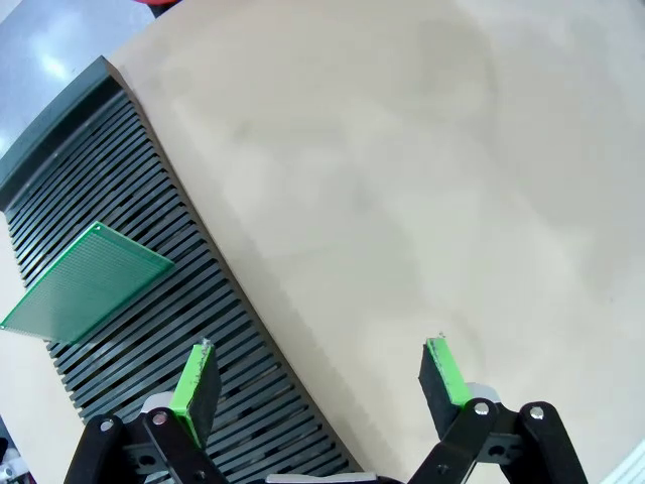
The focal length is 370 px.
How much farther the spot at pixel (614,168) is than the PCB at (86,283) from the camera: 1.5 inches.
Of the spot at pixel (301,444) and the spot at pixel (478,187), the one farther from the camera is the spot at pixel (478,187).
The camera is separated from the black ribbed rack at (152,232) by 9.5 inches.
Between the spot at pixel (240,441) and the spot at pixel (235,178), the object deeper in the scene is the spot at pixel (235,178).
